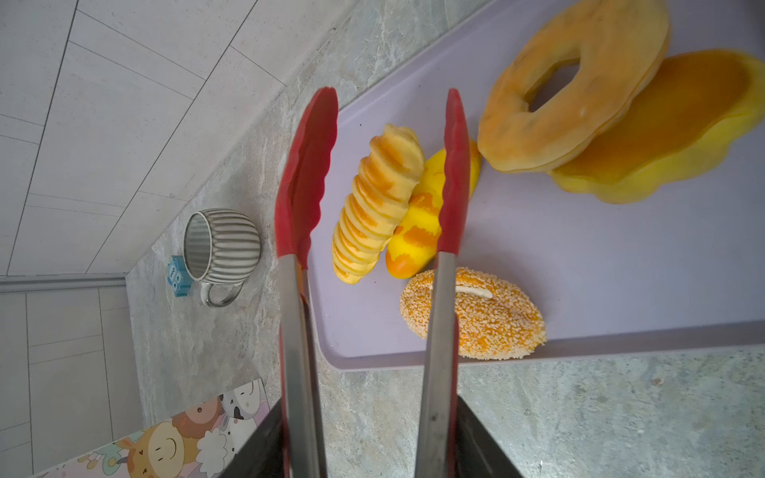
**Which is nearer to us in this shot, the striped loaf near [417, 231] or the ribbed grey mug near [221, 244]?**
the striped loaf

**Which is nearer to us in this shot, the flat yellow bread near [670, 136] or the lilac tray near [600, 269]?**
the flat yellow bread

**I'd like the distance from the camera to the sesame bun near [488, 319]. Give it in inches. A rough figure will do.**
7 in

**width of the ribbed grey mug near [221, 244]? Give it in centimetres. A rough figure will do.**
11 cm

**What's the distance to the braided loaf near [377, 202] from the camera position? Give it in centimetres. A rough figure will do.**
21 cm

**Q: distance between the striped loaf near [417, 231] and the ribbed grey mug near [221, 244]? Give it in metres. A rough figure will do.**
0.26 m

